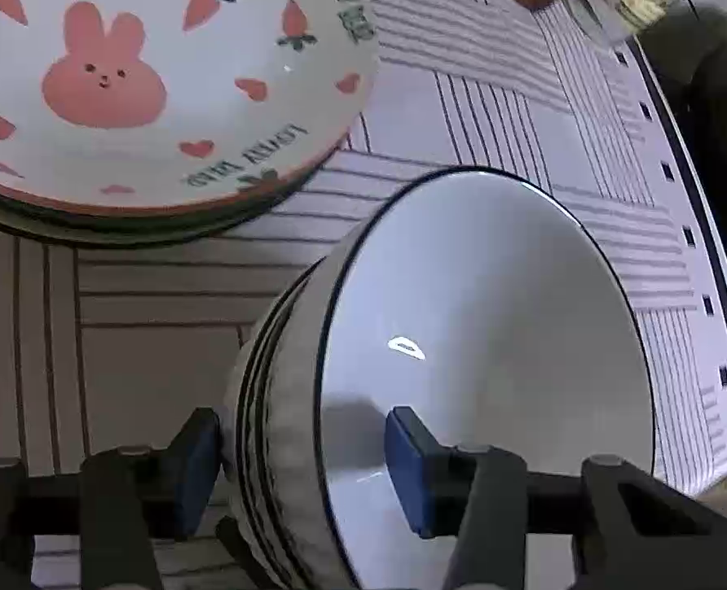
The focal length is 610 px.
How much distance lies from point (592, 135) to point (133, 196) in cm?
33.9

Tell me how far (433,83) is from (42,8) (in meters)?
0.211

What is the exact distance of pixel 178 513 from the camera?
0.306 feet

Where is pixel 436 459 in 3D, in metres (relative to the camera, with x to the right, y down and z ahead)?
(0.014, 0.031, 0.111)

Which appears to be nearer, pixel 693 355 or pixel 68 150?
pixel 68 150

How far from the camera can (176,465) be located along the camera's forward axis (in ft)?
0.328

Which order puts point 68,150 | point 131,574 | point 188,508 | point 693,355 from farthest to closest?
point 693,355, point 68,150, point 188,508, point 131,574

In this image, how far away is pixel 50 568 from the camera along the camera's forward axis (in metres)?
0.162

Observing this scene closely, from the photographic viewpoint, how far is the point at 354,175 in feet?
0.908

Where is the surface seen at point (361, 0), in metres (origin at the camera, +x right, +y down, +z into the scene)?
(0.002, -0.124, 0.235)

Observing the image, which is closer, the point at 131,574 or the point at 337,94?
the point at 131,574

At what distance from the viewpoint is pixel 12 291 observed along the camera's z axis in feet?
0.591

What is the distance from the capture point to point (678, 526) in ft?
0.259

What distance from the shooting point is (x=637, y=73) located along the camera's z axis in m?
0.496

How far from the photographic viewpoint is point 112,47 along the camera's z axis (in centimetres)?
21.2

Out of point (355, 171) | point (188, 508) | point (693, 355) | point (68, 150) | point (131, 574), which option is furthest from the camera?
point (693, 355)

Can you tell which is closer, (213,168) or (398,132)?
(213,168)

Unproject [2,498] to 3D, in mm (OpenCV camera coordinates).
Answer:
(-53, 31, 75)

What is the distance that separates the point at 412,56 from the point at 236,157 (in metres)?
0.168

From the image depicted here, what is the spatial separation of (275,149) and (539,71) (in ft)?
0.874

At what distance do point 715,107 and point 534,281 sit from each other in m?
0.487

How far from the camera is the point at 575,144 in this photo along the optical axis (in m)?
0.386

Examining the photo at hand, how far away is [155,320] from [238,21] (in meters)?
0.130
